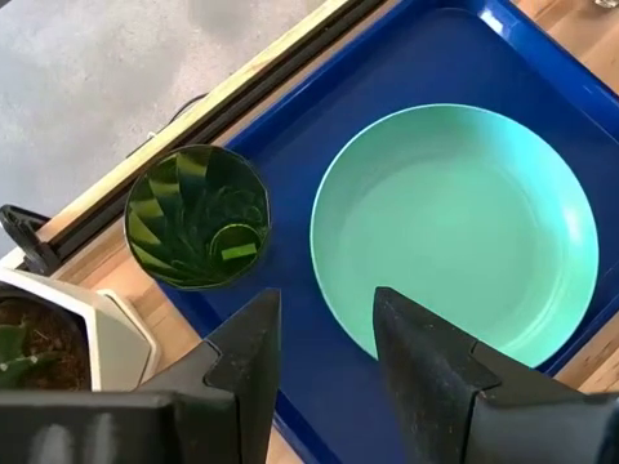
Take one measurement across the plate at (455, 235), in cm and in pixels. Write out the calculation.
True size ≈ 25.6 cm
Edge pixels: (310, 225), (597, 239)
Size in pixels = sqrt((597 - 310)^2 + (239 - 225)^2) = 287 px
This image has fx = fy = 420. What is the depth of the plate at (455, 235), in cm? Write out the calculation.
Distance = focal length * true size / size in pixels = 420 * 25.6 / 287 = 37.5 cm
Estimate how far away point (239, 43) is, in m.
1.44
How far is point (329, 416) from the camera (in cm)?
38.1
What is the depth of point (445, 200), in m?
0.41
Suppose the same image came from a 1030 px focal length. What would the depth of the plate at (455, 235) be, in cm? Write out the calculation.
Distance = focal length * true size / size in pixels = 1030 * 25.6 / 287 = 91.9 cm
